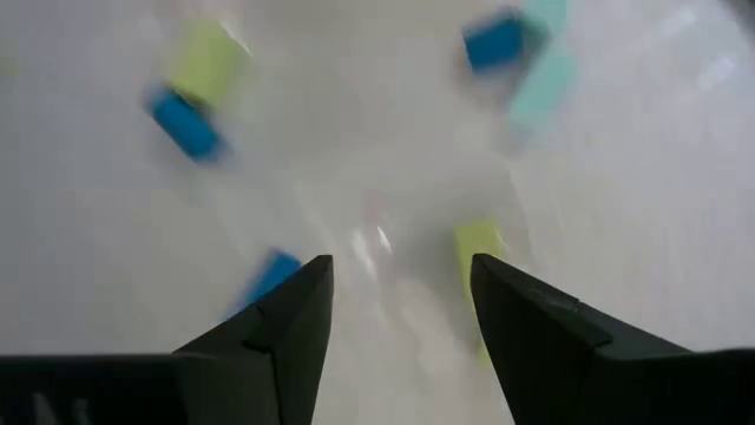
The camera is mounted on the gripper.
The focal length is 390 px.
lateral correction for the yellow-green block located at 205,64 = Left.
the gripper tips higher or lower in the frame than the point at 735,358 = Higher.
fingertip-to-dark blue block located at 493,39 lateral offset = 77 mm right.
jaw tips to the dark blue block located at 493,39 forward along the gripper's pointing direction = 217 mm.
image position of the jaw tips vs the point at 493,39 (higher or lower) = Lower.
